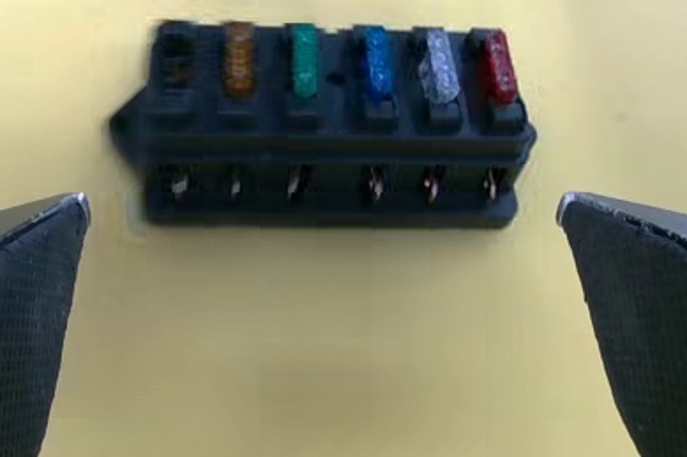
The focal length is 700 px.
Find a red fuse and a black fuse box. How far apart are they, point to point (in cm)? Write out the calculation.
Red fuse: pixel (500, 83), depth: about 16.1 cm
Black fuse box: pixel (297, 124), depth: about 15.8 cm
Offset in the image plane: about 4.8 cm
Depth offset = 16.1 - 15.8 = 0.3 cm
Total distance = sqrt(offset in the image plane^2 + depth offset^2) = sqrt(4.8^2 + 0.3^2) = 4.8 cm
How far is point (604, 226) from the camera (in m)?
0.090
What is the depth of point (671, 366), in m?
0.074
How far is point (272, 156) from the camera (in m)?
0.161
